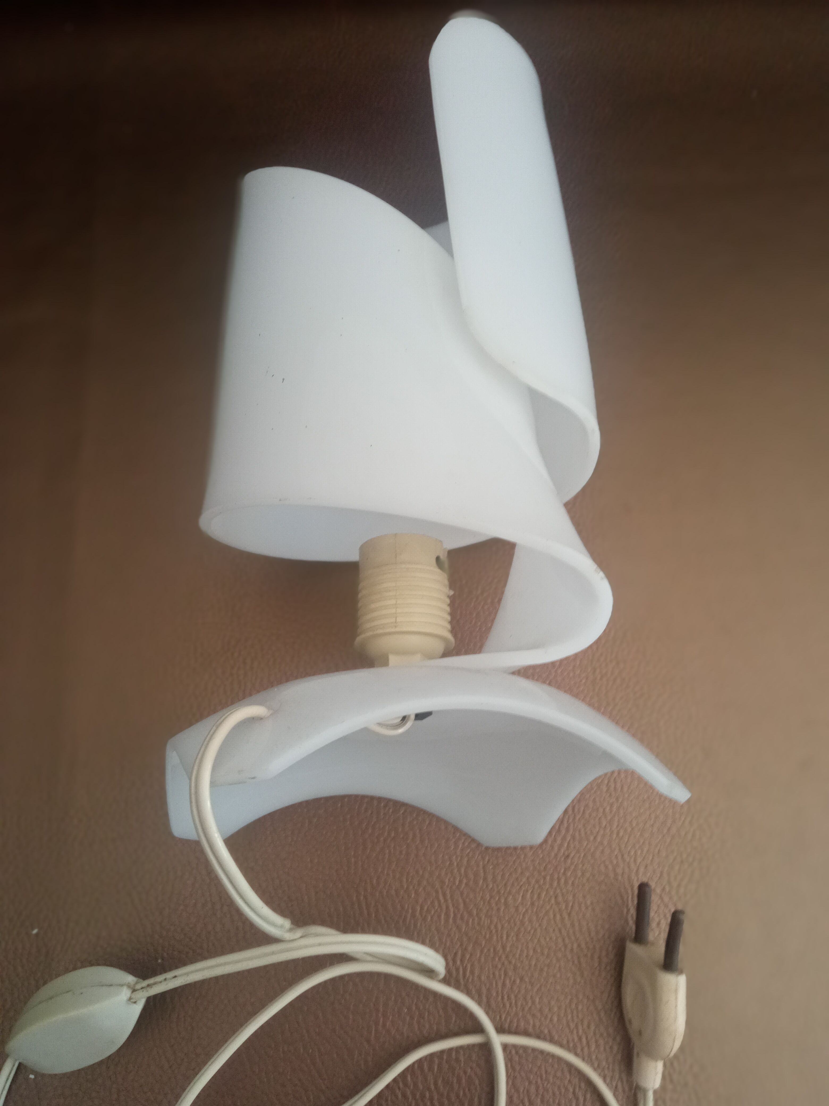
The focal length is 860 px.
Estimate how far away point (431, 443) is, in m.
0.23
